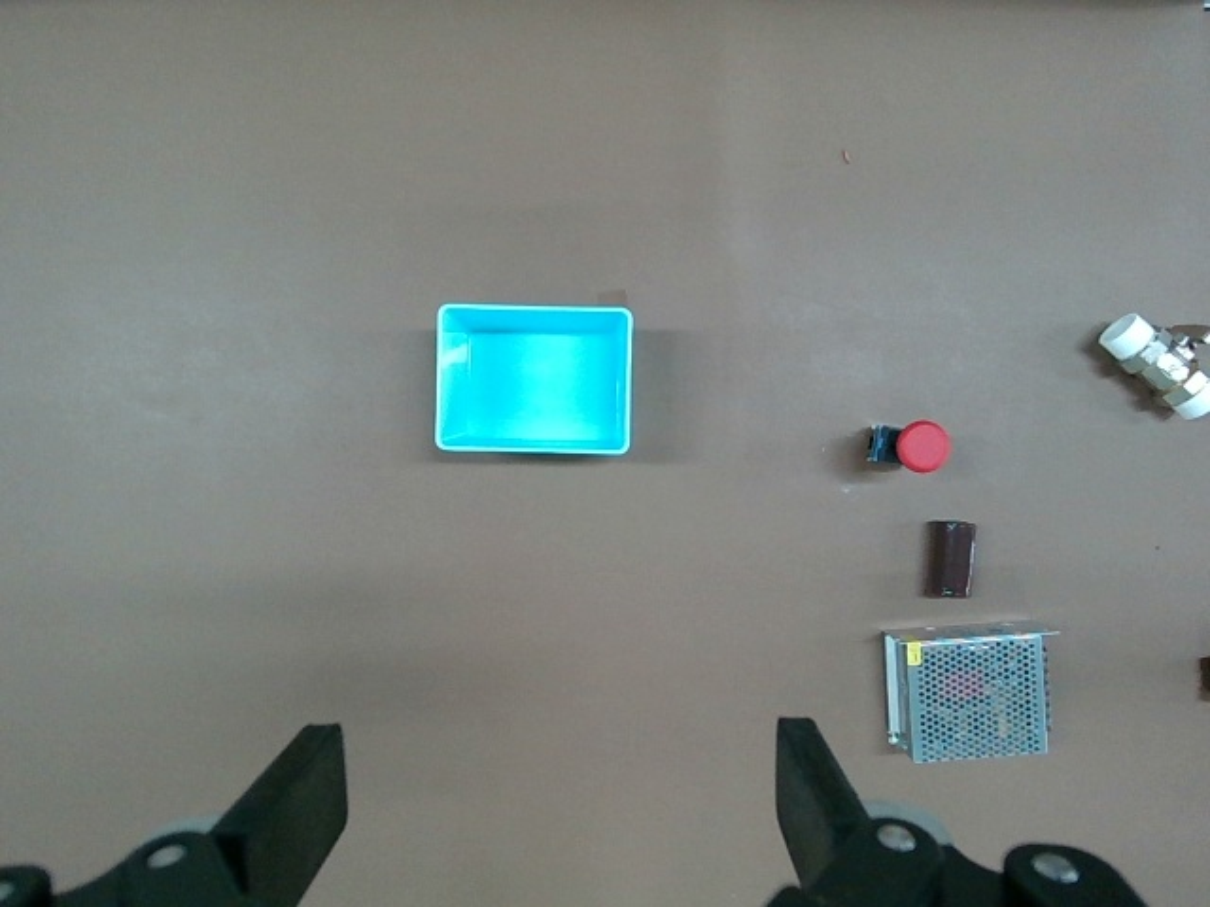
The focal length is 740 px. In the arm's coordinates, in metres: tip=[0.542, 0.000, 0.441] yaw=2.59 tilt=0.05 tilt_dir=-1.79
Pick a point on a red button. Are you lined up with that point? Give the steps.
Red button: at (921, 444)
Where the gripper would land: (609, 517)
Error right in the picture: about 0.229 m
Error up in the picture: about 0.057 m
Picture right, in the arm's axes = (cos(yaw), sin(yaw)) = (cos(2.59), sin(2.59)) = (-0.852, 0.524)
Picture up, in the arm's axes = (-sin(yaw), cos(yaw)) = (-0.524, -0.852)
Move = error right * picture right + error up * picture up = 0.229 * (-0.852, 0.524) + 0.057 * (-0.524, -0.852) = (-0.225, 0.071) m
New position = tip + move = (0.542, 0.000) + (-0.225, 0.071) = (0.317, 0.071) m
Distance to move = sqrt((-0.225)^2 + 0.071^2) = 0.236 m
Lined up (within 0.02 m)? 0.236 >= 0.02, so no
